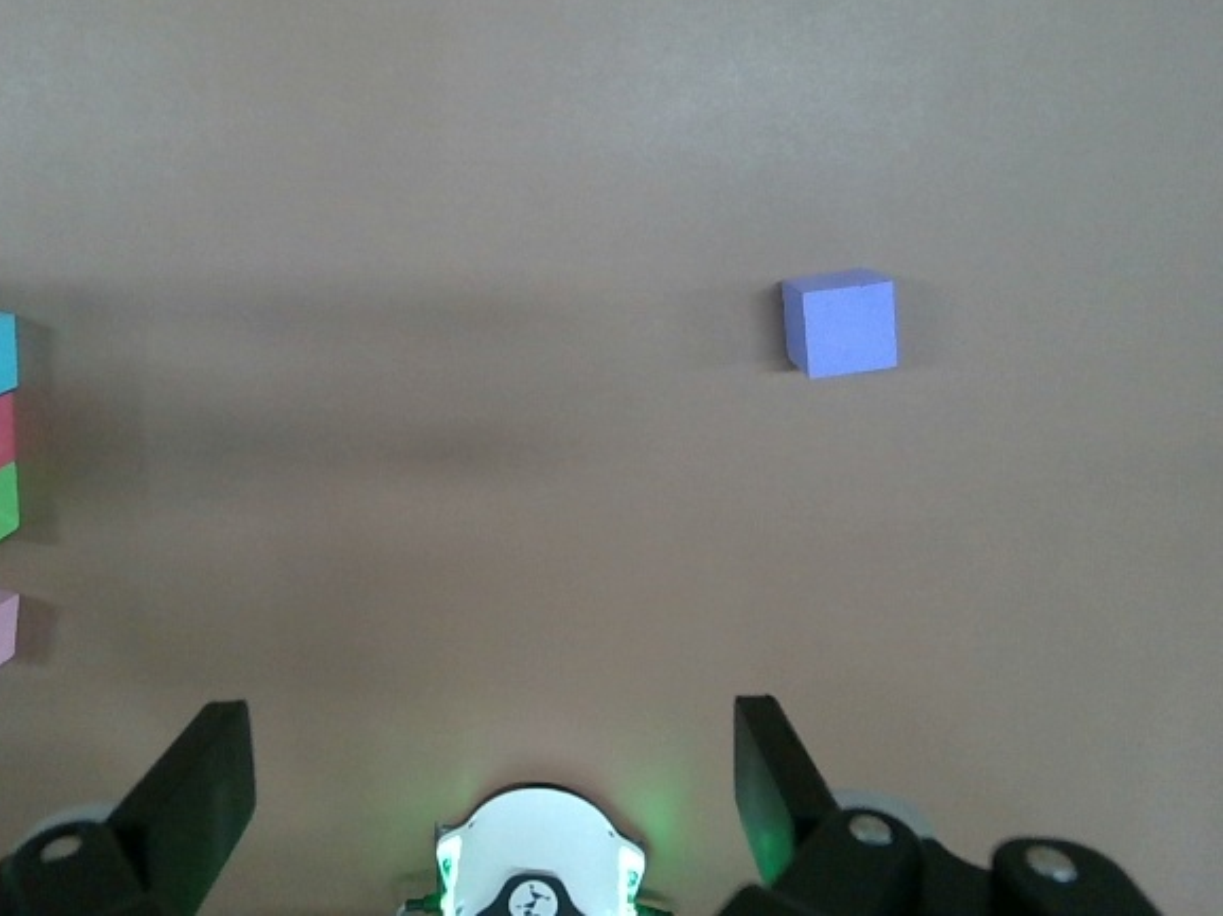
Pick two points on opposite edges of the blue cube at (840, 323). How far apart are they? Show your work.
Actual size: about 7.2 cm
Opposite edges: (785, 329), (894, 318)
Size in the image = sqrt((894 - 785)^2 + (329 - 318)^2) = 110 px
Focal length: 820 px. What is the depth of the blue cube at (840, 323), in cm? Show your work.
Depth = focal length * actual size / size in the image = 820 * 7.2 / 110 = 53.7 cm
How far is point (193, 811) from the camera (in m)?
0.124
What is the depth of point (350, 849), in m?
0.761
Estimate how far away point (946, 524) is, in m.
0.641
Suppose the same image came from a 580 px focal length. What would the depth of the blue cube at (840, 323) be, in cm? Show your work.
Depth = focal length * actual size / size in the image = 580 * 7.2 / 110 = 38.0 cm
